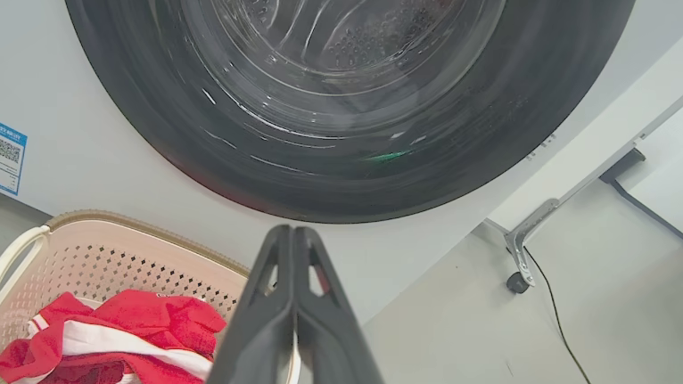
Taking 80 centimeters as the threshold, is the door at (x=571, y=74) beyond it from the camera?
No
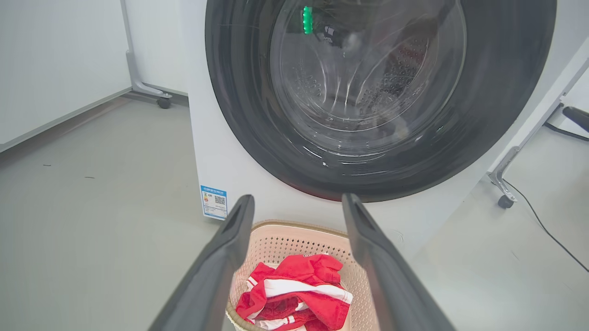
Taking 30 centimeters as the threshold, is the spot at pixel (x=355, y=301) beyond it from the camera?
Yes
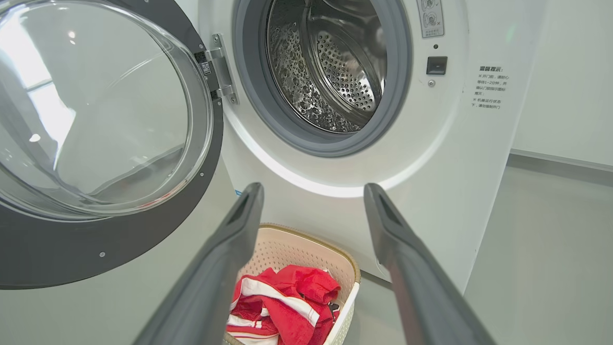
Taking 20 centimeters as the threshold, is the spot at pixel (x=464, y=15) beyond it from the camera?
Yes
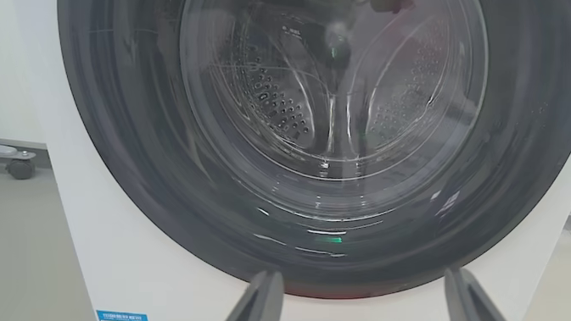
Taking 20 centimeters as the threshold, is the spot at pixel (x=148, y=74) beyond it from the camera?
Yes
